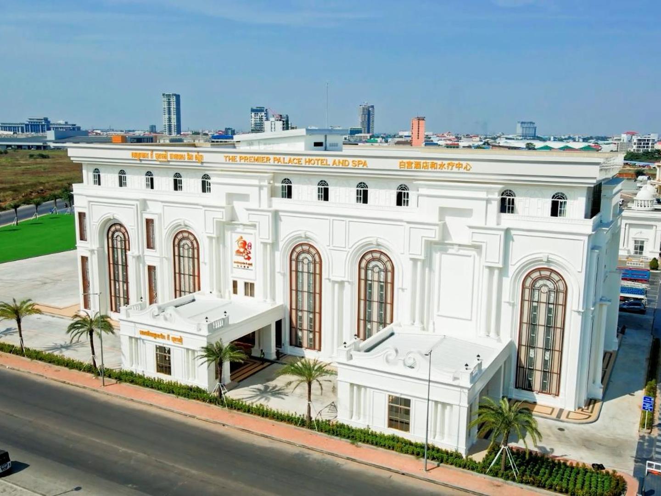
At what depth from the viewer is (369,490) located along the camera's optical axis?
3443 centimetres

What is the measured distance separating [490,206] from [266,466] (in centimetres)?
2271

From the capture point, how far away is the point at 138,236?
5890 centimetres

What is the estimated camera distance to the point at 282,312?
53.0 meters

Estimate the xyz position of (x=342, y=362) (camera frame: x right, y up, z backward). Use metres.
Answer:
(0.76, -7.41, -40.68)

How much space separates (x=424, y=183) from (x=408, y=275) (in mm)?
6929

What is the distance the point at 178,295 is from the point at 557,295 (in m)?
33.3

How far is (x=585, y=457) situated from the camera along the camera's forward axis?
37685 mm

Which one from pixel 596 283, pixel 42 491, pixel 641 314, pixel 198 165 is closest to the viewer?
pixel 42 491

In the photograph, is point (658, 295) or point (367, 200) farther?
point (658, 295)

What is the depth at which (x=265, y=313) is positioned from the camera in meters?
51.2

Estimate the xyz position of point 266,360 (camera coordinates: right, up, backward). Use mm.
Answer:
(-5350, -9426, -52732)

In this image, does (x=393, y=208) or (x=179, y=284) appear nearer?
(x=393, y=208)

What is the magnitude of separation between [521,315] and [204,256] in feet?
89.9

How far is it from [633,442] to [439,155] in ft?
76.7

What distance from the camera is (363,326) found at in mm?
50171

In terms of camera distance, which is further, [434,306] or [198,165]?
[198,165]

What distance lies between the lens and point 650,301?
74818 millimetres

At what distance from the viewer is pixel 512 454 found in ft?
123

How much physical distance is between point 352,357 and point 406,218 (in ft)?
37.9

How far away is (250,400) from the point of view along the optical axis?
45.4 metres

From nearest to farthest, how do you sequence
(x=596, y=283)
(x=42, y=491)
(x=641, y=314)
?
(x=42, y=491) < (x=596, y=283) < (x=641, y=314)

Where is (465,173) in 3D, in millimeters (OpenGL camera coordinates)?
(9614, 5324, -44633)
